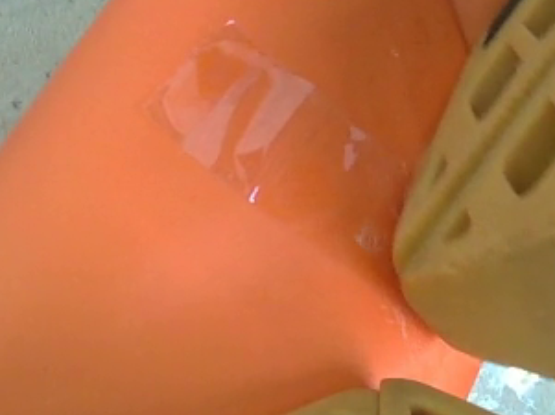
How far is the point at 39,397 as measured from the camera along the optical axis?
81mm

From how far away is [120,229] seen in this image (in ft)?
0.28

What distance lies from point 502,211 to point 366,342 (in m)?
0.03

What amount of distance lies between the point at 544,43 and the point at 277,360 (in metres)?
0.05

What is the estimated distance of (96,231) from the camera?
0.09 m

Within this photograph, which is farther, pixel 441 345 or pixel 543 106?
pixel 441 345

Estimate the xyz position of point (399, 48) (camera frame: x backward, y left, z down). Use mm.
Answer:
(-102, -18, -23)

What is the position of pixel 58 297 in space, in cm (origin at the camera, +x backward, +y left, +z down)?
(-8.3, 2.4, 1.0)

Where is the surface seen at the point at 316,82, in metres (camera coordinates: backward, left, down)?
(-0.097, -0.005, -0.017)

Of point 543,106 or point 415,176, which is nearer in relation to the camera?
point 543,106

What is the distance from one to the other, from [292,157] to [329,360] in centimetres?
2.7

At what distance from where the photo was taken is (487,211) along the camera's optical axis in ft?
0.26

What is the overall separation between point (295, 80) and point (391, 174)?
19mm

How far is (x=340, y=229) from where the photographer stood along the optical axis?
0.314 feet

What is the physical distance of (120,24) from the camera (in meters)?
0.09

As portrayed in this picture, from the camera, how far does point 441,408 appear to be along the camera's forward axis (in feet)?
0.27

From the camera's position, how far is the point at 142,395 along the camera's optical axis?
8.4 cm

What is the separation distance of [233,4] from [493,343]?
0.06 m

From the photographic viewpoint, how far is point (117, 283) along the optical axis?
0.09m
